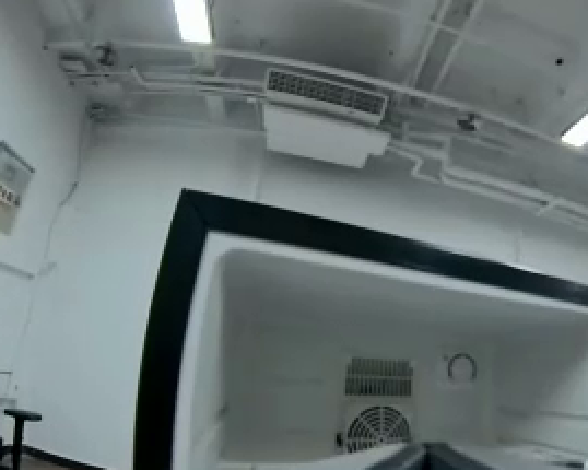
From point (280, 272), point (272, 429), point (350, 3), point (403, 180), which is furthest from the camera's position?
point (403, 180)

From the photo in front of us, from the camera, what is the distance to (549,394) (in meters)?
0.263

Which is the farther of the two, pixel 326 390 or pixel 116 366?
pixel 116 366

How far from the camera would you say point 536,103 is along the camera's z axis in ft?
7.775

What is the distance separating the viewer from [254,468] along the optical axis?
0.310 m

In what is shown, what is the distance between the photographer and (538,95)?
2280 mm

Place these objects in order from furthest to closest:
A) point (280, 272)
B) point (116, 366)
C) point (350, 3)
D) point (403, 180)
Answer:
point (403, 180) → point (116, 366) → point (350, 3) → point (280, 272)

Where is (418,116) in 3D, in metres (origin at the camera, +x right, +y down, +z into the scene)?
(0.974, -1.013, 2.571)

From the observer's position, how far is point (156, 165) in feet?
9.898

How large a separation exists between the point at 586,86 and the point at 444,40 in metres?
1.348

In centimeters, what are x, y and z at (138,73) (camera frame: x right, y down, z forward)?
(-128.1, -128.1, 263.9)

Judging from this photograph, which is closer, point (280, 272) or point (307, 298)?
point (280, 272)

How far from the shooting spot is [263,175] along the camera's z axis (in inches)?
116.52

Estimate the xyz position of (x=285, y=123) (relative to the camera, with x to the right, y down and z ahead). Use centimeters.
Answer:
(-8.7, -83.8, 254.7)

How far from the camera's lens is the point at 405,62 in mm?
2324

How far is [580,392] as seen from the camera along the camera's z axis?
22.6 centimetres

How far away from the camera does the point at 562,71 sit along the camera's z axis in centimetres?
198.8

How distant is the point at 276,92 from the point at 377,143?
2.686 ft

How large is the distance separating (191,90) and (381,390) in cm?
295.3

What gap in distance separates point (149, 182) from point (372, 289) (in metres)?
3.072

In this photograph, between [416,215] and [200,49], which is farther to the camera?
[416,215]

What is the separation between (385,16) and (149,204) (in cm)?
231.7

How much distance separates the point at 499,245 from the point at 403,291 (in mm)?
3088
